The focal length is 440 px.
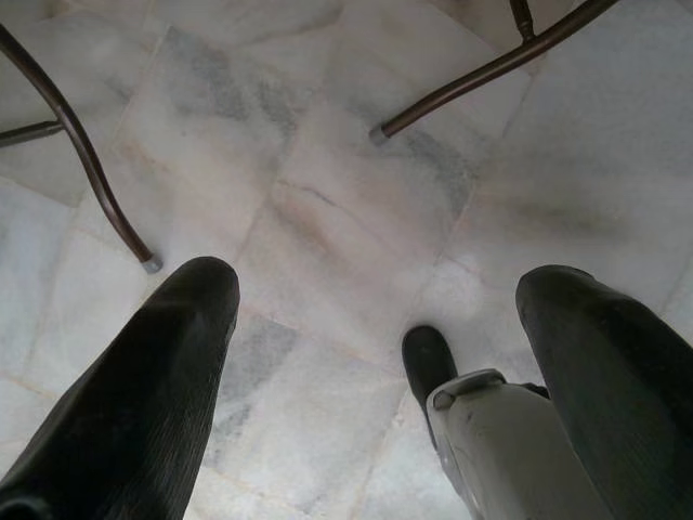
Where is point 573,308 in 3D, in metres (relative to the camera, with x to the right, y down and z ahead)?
(0.041, 0.009, 0.083)

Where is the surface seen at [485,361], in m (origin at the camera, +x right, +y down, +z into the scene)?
(0.188, 0.142, 0.622)

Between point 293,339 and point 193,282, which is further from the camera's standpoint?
point 293,339

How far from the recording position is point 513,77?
63.4cm

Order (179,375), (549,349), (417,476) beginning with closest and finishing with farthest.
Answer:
(179,375) < (549,349) < (417,476)

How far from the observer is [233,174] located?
0.654 m

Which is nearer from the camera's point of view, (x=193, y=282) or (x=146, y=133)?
(x=193, y=282)

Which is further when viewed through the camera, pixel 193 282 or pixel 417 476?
pixel 417 476

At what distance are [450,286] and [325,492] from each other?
34.2 cm

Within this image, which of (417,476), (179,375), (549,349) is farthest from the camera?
(417,476)

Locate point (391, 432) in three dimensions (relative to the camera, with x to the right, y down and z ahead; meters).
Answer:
(0.056, 0.243, 0.626)

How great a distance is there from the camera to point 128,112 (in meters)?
0.669

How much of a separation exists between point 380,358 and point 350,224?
0.195 m

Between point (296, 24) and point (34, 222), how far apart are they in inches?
19.66

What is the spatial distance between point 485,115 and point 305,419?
0.507 m

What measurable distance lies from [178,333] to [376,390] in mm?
588

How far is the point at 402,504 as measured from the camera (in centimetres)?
62.2

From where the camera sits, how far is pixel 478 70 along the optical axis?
0.538 m

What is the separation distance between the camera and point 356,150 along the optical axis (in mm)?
645

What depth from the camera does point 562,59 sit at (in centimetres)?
63.0

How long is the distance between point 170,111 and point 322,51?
0.245 metres

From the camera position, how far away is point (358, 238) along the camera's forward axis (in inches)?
25.15

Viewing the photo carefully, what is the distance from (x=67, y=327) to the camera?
664 mm
